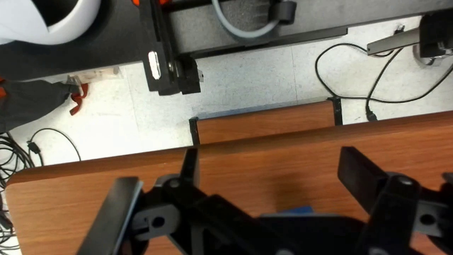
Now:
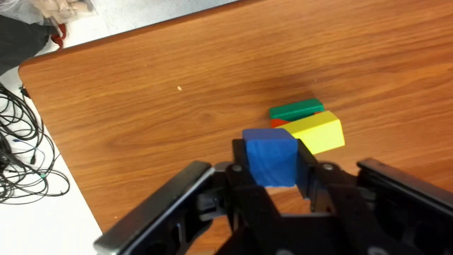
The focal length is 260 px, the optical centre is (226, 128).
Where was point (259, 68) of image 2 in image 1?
hidden
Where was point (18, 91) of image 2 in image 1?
[25, 145]
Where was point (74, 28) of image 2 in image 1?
[96, 88]
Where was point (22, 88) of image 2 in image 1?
[30, 141]
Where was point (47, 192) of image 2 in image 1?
out of view
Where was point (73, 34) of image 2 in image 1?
[93, 94]
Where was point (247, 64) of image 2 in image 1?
hidden
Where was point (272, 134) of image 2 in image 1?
moved
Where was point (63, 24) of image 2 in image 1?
[86, 84]
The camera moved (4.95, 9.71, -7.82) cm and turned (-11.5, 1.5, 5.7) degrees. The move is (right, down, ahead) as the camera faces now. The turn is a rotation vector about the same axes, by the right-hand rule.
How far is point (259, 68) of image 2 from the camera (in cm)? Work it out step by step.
Same point in image 1: hidden, so can't triangulate
Depth by eye ≈ 31.4 cm
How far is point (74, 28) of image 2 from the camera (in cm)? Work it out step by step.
Same point in image 1: (96, 88)
Lens distortion: small
Corrected for the turn = (96, 88) rotated by (11.5, -1.5, -5.7) degrees = (75, 46)
Shift in y = 46 − 28 = 18 px
Pixels from centre = 46 − 128 = -82 px
Depth = (focal length × move down − pixels from centre × move ahead) / shift = (260 × 9.71 − (-82) × (-7.82)) / 18 = (2524.6 − 641.24) / 18 = 1883.36 / 18 = 104.6 cm
